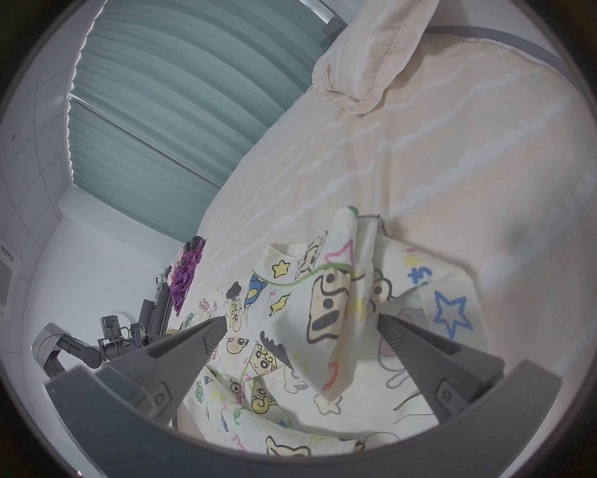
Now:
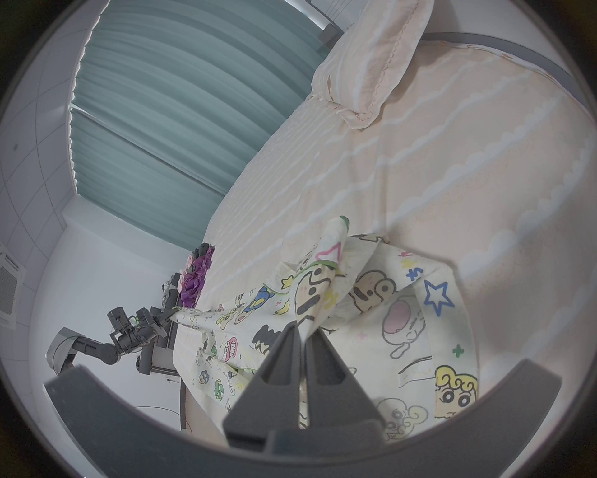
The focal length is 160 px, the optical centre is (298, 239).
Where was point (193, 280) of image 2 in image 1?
[183, 274]
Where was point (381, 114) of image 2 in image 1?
[383, 100]
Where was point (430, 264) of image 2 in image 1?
[442, 267]
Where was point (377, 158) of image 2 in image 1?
[378, 143]
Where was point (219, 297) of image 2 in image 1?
[205, 292]
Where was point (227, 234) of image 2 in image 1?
[218, 227]
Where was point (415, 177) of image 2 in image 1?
[423, 164]
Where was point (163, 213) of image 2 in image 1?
[158, 205]
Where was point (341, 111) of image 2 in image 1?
[341, 99]
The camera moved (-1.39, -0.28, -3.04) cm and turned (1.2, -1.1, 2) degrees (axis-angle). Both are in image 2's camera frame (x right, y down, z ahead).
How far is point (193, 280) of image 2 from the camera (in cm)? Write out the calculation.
Match in image 1: (183, 274)
Lens distortion: too large to triangulate
Depth ≈ 72.9 cm
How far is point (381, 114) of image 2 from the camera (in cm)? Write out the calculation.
Match in image 1: (383, 100)
Lens distortion: too large to triangulate
Depth ≈ 21.8 cm
